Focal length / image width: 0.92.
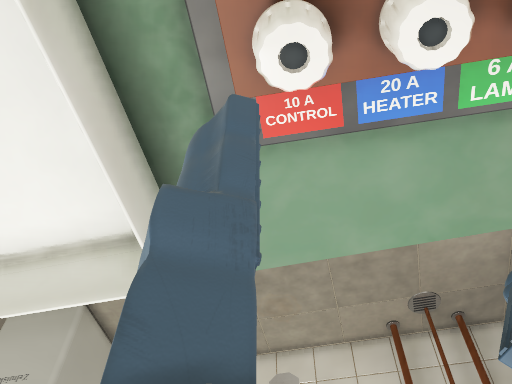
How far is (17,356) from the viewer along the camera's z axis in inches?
62.82

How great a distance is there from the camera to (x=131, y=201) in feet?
1.05

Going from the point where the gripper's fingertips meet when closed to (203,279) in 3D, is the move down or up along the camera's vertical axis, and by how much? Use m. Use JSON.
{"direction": "down", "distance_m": 0.029}

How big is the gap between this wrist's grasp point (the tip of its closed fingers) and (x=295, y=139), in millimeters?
186

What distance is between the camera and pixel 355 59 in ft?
0.84

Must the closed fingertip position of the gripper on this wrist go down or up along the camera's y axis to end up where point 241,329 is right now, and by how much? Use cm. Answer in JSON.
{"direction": "down", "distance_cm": 3.5}

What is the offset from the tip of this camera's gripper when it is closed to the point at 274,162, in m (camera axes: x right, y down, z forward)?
(0.017, -0.008, 0.218)

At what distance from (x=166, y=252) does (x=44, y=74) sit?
0.29m

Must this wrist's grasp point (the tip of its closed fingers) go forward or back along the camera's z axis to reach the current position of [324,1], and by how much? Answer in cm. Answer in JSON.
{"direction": "forward", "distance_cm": 9.0}

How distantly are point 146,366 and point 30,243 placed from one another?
0.40 meters

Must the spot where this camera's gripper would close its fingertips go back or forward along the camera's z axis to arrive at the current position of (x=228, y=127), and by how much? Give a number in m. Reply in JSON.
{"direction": "back", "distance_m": 0.028}

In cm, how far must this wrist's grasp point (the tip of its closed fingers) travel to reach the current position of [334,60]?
13.0

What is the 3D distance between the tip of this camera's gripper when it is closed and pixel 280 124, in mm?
179

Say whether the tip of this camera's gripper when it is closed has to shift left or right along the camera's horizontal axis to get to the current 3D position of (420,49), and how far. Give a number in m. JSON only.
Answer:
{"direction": "right", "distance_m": 0.081}

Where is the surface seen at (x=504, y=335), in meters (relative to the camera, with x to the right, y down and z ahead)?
(0.067, 0.039, 0.128)

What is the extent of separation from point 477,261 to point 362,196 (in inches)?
55.48

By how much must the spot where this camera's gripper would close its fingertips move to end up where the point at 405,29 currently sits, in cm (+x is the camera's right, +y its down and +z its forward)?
(7.2, -6.1, 7.0)

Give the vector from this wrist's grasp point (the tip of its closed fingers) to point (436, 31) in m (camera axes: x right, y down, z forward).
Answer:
(0.087, -0.061, 0.073)

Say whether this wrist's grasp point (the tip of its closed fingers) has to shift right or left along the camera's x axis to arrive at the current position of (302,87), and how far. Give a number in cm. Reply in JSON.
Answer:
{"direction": "right", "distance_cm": 2.6}

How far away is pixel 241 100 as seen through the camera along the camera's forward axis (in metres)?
0.14
